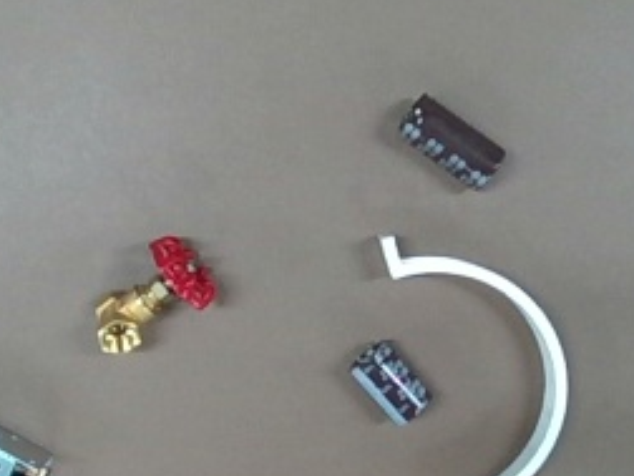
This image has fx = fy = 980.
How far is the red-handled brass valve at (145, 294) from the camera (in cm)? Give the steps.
Actual size ≈ 7.4 cm
Endpoints: (98, 322), (200, 262)
Size in the image = √((200 − 98)² + (322 − 262)²) = 118 px
Depth = focal length × actual size ÷ size in the image = 980 × 7.4 ÷ 118 = 61.5 cm
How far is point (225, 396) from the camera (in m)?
0.628
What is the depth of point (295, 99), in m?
0.601
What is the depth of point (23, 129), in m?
0.608
